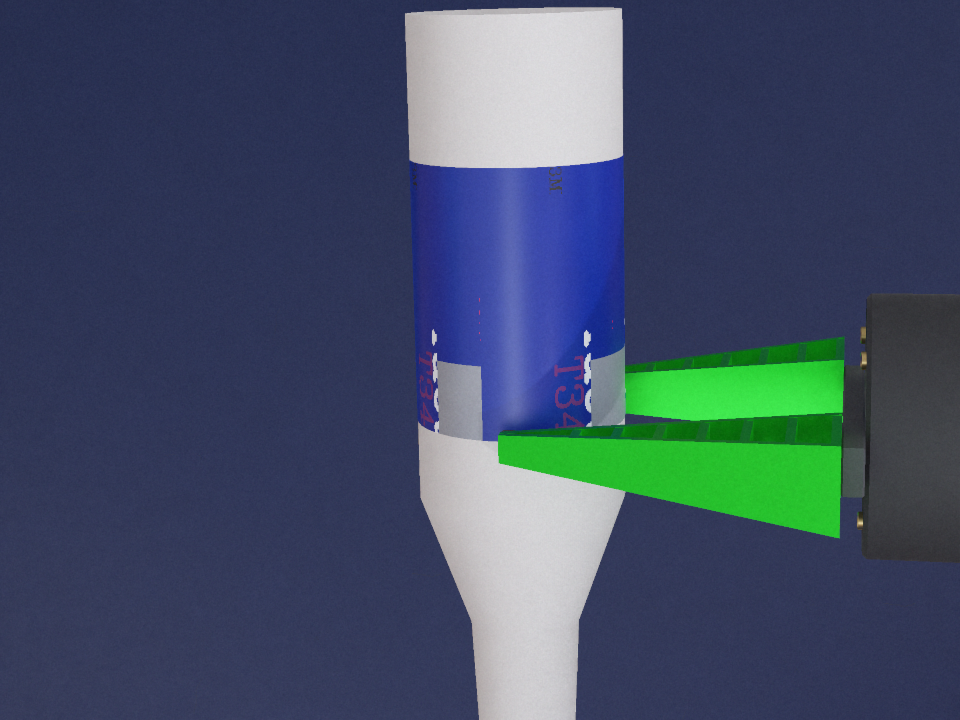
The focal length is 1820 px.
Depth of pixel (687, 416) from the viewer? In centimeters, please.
55
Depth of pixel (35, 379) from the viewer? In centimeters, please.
147
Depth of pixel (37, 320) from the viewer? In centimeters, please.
151
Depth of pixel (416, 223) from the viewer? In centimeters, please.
50
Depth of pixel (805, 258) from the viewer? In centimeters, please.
152
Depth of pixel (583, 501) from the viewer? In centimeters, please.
51
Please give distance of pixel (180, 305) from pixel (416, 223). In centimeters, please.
104
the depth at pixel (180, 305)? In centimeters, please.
152
